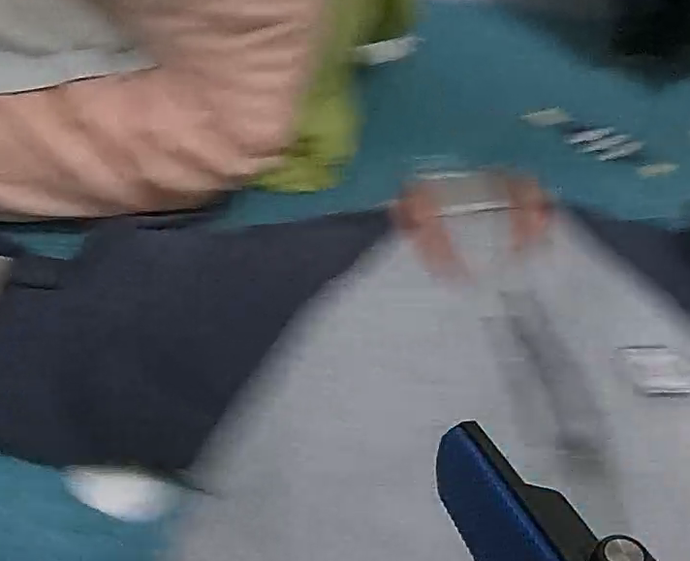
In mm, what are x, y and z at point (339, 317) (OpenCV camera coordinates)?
(-3, 24, 394)

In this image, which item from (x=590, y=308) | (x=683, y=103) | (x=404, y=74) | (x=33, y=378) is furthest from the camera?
(x=683, y=103)

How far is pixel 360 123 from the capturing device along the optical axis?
59.1 centimetres

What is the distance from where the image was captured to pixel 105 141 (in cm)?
36.2

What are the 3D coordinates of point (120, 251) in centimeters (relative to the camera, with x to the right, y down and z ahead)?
(-14.6, -1.9, 36.9)

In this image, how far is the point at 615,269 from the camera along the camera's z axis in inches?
18.58

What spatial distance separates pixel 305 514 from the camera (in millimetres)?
288

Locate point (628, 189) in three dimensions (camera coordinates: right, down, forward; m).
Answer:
(0.306, -0.090, 0.577)

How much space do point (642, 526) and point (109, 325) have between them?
0.346 meters

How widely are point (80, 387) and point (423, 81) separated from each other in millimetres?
547

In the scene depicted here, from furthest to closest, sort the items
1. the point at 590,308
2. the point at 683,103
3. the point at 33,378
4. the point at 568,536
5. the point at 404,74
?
the point at 683,103
the point at 404,74
the point at 590,308
the point at 33,378
the point at 568,536

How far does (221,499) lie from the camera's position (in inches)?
11.28

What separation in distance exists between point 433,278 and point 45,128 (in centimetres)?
29.5

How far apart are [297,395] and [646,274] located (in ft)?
1.082

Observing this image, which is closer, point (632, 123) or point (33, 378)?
point (33, 378)

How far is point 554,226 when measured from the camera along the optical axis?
1.652 ft

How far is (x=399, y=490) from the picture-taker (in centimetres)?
30.7

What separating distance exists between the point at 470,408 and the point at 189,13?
301 millimetres

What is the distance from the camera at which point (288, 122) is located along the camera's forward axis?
1.279 ft

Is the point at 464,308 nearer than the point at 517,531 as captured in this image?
No

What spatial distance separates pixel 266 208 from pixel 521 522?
1.320 feet

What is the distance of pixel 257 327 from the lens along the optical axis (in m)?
0.374
